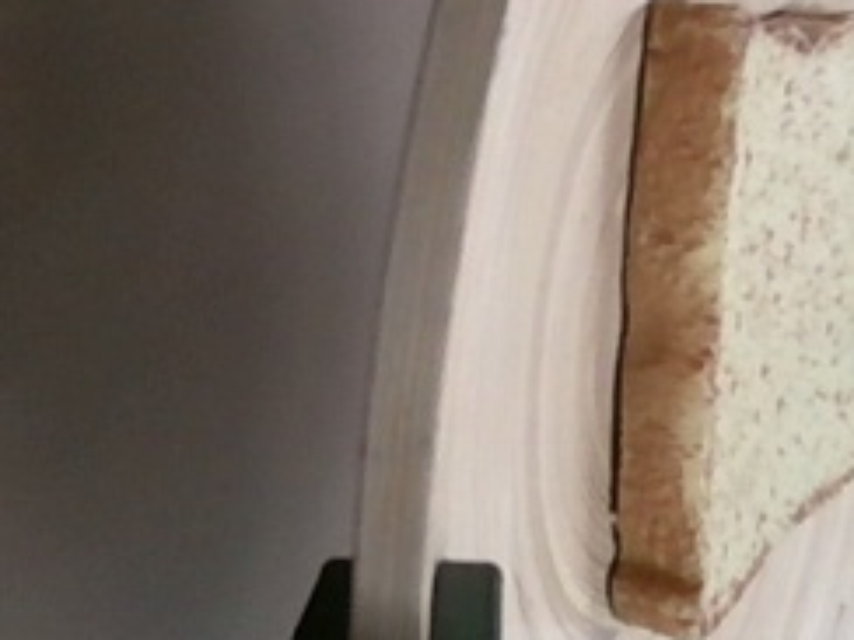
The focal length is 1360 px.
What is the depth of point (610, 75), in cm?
21.9
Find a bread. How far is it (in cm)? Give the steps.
Pixel: (792, 267)
Edge pixels: (770, 546), (806, 12)
Apparent span = √((806 - 770)² + (546 - 12)²) = 535 px
True span ≈ 10.3 cm
Distance from the camera = focal length × true span / apparent span = 1360 × 10.3 / 535 = 26.2 cm
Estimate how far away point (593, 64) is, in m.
0.212
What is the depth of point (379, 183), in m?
0.387
